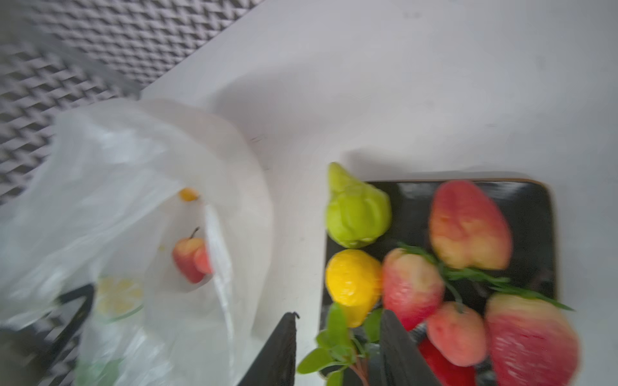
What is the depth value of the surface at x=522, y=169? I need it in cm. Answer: Around 18.7 centimeters.
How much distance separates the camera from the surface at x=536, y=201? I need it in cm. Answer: Around 17.0 centimeters.
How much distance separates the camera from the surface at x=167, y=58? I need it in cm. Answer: Around 56.5 centimeters.
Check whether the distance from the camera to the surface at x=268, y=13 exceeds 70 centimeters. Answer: No.
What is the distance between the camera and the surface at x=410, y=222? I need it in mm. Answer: Around 211 millimeters.
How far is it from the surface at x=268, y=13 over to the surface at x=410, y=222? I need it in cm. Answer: Around 42.3 centimeters.
